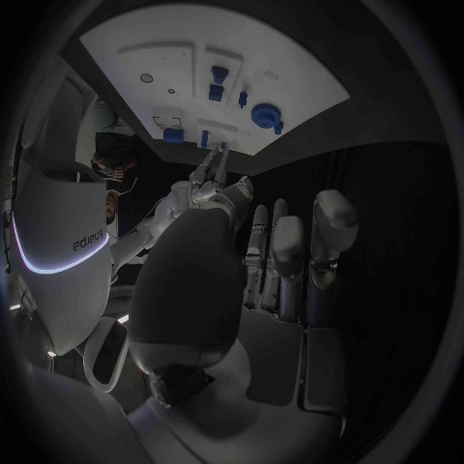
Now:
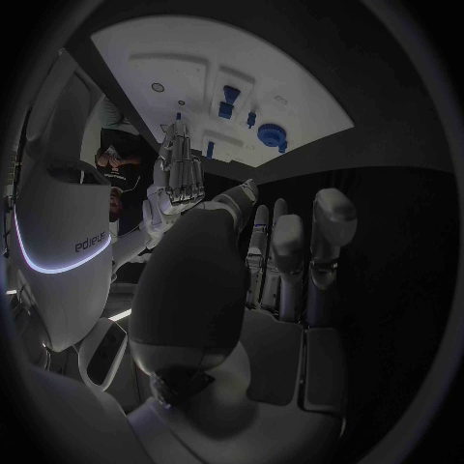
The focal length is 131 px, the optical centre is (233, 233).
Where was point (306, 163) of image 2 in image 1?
[304, 145]
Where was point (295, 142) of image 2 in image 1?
[291, 121]
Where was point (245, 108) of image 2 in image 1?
[236, 89]
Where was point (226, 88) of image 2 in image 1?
[214, 69]
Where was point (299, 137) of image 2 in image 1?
[294, 115]
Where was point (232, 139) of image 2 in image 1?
[226, 125]
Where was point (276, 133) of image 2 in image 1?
[271, 113]
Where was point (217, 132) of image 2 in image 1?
[211, 120]
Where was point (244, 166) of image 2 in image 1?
[241, 155]
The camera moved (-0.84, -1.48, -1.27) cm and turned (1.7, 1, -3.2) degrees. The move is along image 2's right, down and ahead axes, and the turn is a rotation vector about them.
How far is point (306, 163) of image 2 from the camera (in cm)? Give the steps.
In image 1: (304, 145)
Lens distortion: too large to triangulate
Depth by eye ≈ 33.3 cm
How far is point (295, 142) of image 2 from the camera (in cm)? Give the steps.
In image 1: (291, 121)
Lens distortion: too large to triangulate
Depth by eye ≈ 25.1 cm
